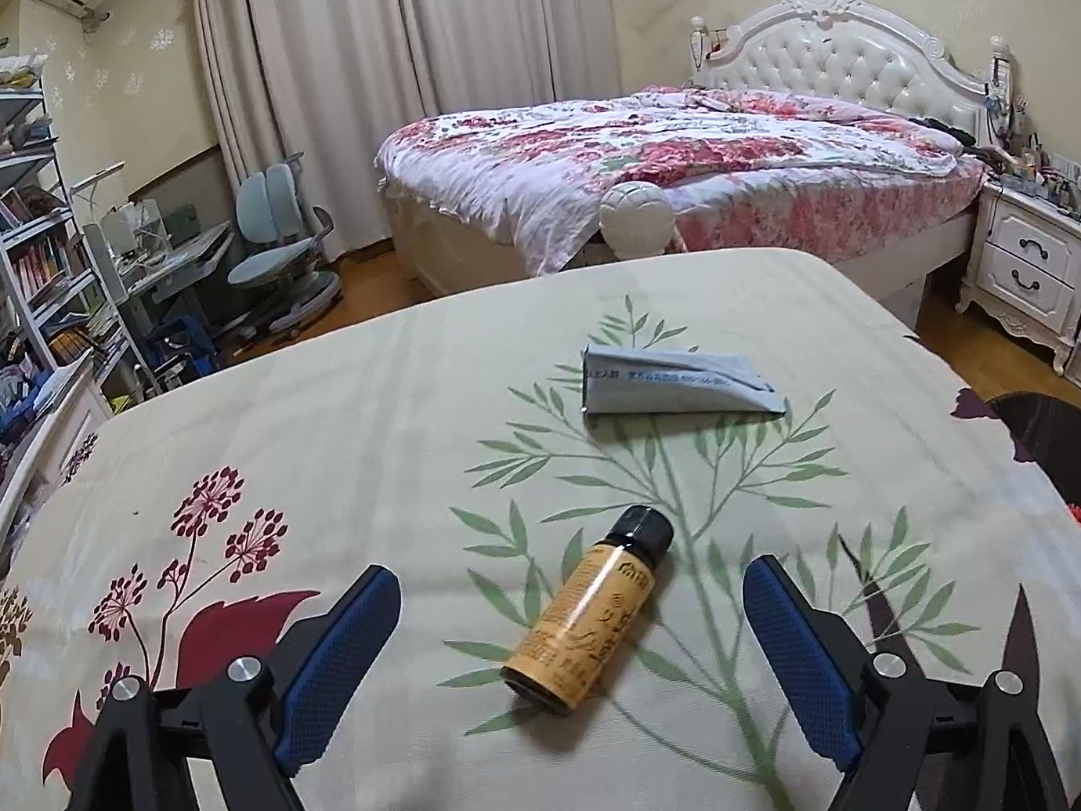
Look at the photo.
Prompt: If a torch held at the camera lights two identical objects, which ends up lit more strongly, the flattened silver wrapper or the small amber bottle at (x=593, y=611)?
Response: the small amber bottle

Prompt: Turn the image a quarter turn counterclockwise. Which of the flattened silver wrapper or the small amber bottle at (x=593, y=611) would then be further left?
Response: the flattened silver wrapper

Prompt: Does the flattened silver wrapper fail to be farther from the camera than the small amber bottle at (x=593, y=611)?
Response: no

